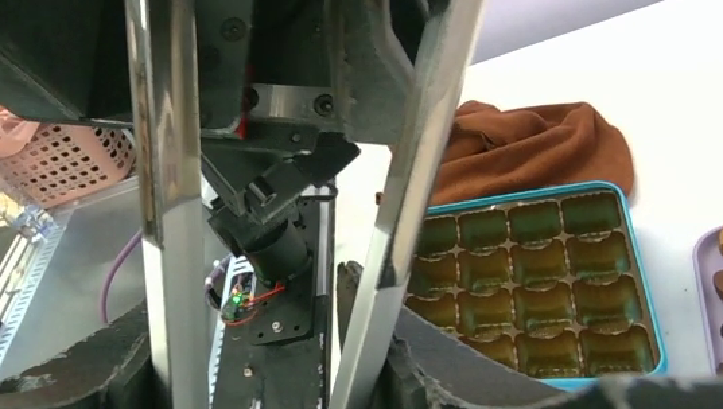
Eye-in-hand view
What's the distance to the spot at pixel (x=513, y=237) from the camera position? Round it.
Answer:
0.52m
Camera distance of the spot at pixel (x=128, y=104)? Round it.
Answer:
0.14m
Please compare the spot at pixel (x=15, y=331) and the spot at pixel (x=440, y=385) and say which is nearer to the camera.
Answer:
the spot at pixel (x=440, y=385)
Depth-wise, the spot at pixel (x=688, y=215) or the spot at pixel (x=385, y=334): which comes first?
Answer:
the spot at pixel (x=385, y=334)
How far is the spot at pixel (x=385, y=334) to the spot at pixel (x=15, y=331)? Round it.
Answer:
0.83m
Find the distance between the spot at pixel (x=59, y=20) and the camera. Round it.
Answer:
0.12m
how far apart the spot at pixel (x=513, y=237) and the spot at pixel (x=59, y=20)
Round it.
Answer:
0.45m
